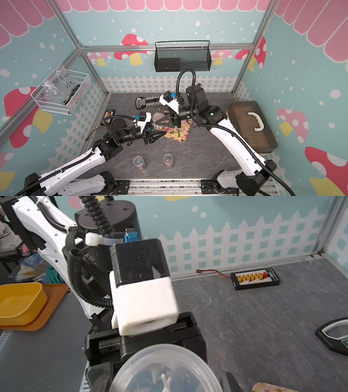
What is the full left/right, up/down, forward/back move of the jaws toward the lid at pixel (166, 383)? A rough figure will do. right 3 mm, up 6 mm, back 0 mm
